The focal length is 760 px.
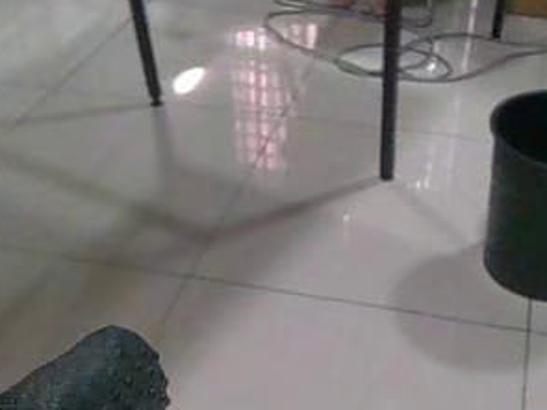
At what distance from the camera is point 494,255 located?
1.148 m

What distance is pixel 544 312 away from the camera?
3.628 ft

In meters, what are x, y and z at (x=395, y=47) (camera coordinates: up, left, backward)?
(0.255, -0.203, -1.261)

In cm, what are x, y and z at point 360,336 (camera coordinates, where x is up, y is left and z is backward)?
(-19.4, -12.8, -108.7)

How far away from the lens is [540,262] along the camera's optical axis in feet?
3.543

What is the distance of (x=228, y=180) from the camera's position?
143.8 cm

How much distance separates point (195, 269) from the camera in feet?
4.051

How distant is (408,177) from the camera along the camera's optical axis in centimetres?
142.2

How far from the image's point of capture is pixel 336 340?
1.084 m

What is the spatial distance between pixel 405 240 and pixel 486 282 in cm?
16.3

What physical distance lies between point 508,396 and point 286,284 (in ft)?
1.272

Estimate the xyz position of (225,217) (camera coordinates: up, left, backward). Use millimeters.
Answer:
(-26, 82, -1346)

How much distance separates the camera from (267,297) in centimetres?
116.9

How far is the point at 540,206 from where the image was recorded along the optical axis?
1.020m
